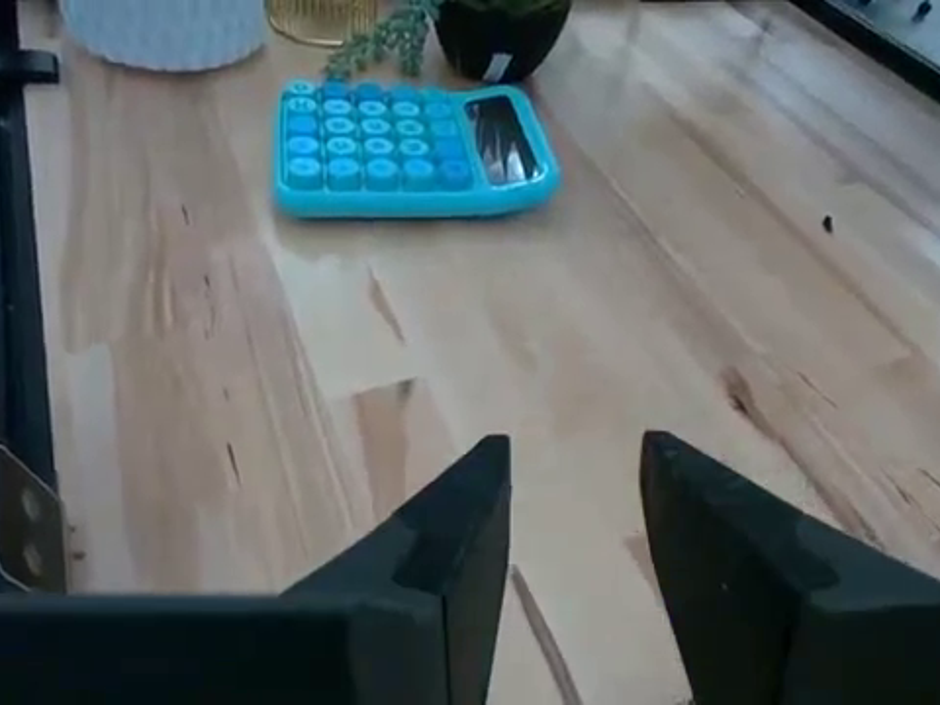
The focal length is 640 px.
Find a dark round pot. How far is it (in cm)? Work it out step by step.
Pixel: (496, 42)
Opposite edges: (439, 42), (555, 42)
Span in the image = 555 - 439 = 116 px
Physical span ~ 8.1 cm
Depth = focal length * physical span / span in the image = 640 * 8.1 / 116 = 44.7 cm
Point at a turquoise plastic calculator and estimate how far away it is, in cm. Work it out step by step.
Pixel: (392, 149)
Opposite edges: (275, 148), (549, 148)
Span in the image = 549 - 275 = 274 px
Physical span ~ 15.0 cm
Depth = focal length * physical span / span in the image = 640 * 15.0 / 274 = 35.0 cm
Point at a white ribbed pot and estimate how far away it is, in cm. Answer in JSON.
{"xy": [161, 36], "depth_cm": 37.3}
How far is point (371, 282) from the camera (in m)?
0.311
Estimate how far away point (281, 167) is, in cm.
32.4
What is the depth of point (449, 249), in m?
0.337
